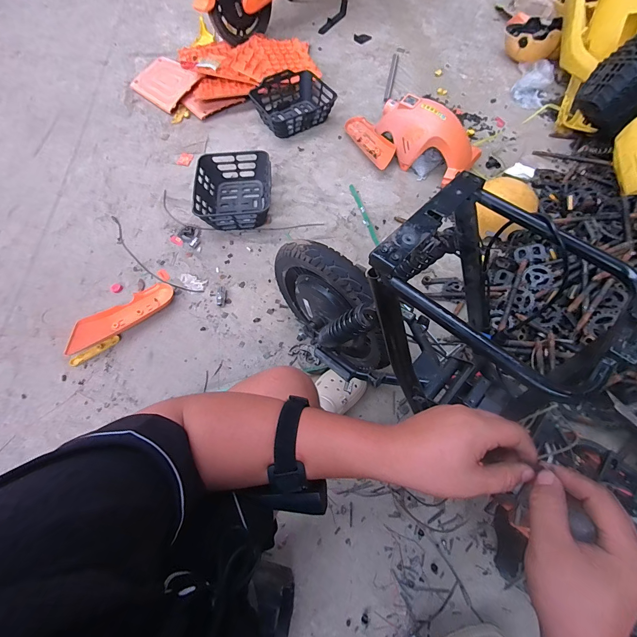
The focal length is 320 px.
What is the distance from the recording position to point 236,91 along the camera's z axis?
63.47 inches

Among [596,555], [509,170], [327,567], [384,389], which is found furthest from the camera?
[509,170]

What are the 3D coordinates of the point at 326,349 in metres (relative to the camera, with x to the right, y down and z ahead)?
(0.019, 0.074, 0.756)

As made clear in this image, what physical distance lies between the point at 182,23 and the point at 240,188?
161.4 centimetres

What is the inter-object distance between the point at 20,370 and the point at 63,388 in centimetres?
16.9

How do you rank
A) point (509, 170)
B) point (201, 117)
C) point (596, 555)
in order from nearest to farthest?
1. point (596, 555)
2. point (509, 170)
3. point (201, 117)

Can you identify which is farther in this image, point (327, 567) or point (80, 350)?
point (80, 350)

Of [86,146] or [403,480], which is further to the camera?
[86,146]

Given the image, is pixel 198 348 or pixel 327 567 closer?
pixel 327 567

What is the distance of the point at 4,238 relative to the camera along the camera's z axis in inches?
47.85

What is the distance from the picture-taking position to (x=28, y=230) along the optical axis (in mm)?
1246

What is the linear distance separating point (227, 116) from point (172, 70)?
432mm

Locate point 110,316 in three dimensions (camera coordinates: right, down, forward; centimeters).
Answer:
(-68.0, -0.6, 104.4)

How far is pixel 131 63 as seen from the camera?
1.845 m

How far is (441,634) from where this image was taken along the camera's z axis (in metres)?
0.746

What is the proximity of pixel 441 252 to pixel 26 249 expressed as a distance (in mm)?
1479

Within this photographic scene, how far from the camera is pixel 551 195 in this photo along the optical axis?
1.206m

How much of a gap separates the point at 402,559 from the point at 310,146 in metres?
1.593

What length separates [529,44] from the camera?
1733 mm

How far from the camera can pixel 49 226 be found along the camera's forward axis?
1250mm

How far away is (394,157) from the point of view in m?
1.392

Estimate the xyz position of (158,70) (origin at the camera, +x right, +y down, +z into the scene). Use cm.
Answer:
(-85.7, -132.5, 170.7)

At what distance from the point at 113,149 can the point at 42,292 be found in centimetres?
78.3
